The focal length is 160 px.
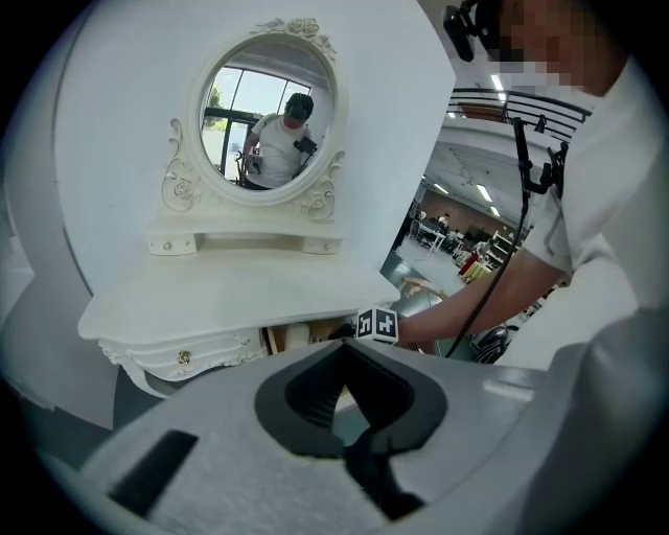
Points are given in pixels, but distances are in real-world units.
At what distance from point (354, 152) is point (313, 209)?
0.314 meters

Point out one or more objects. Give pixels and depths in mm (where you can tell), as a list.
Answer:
- dressing table [229, 299]: 340 mm
- oval mirror [267, 110]

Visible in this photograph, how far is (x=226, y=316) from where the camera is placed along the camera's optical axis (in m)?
0.301

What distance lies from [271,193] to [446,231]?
5.973 meters

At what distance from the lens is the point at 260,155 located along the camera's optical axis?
0.471m

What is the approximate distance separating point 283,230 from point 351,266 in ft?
1.004

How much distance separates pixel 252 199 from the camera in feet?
1.675

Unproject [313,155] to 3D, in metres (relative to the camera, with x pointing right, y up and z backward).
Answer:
(-0.096, 0.434, -0.545)

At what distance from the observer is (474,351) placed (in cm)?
151.6

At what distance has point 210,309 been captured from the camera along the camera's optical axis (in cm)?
29.7

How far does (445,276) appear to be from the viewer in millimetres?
3919

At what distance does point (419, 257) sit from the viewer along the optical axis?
430.7 cm

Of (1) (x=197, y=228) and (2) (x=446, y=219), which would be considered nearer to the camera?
(1) (x=197, y=228)

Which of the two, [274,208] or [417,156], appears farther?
[417,156]

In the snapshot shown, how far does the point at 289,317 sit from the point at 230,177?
1.707 ft

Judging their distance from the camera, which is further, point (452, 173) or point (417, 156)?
point (452, 173)

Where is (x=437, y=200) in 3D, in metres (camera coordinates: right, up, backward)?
(3.444, 2.246, -4.691)

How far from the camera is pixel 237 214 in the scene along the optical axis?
513mm
